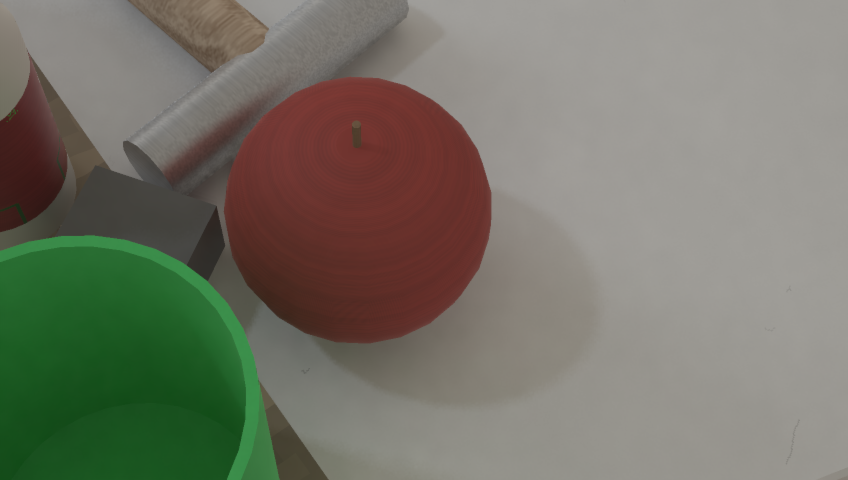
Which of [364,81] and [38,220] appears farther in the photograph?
[38,220]

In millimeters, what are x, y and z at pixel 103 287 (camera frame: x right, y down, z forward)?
(-82, 12, 343)

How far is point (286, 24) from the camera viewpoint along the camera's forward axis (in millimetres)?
459

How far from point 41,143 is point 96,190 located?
0.91 inches

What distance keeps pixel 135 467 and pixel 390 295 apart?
0.319 ft

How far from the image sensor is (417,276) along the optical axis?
1.246 ft

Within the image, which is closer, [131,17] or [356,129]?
[356,129]

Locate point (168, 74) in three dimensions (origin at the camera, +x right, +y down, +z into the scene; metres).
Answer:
(-0.092, -0.059, 0.478)

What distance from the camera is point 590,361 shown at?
43.0 centimetres

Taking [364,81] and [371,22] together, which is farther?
[371,22]

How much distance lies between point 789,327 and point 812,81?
0.10m

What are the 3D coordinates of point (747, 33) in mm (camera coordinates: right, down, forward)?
(120, -77, 495)

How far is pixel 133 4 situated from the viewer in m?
0.48

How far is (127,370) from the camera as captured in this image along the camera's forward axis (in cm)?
39.1

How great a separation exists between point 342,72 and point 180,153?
0.248ft

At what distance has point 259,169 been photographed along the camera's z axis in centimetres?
38.3

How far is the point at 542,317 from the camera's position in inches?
17.19

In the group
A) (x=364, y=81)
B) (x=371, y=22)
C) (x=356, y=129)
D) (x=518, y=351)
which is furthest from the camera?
(x=371, y=22)

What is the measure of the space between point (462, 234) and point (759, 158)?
13.8 cm

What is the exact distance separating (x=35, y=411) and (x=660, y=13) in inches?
10.47

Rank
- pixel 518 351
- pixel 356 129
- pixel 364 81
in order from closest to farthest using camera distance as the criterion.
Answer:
pixel 356 129, pixel 364 81, pixel 518 351

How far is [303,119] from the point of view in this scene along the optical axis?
15.14 inches

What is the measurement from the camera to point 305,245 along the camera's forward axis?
0.37 m
